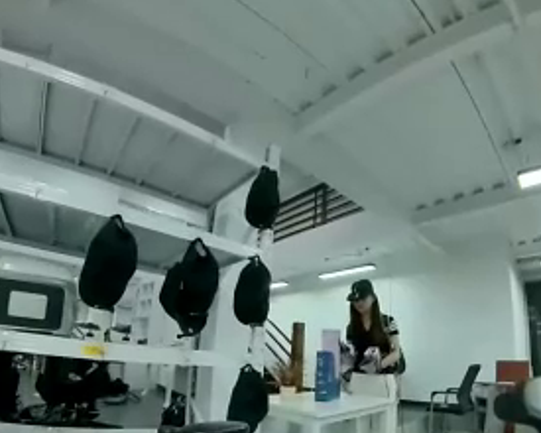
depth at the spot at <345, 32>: 1.8 metres
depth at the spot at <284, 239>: 5.4 metres
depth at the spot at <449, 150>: 2.6 metres
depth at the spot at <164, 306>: 0.9 metres
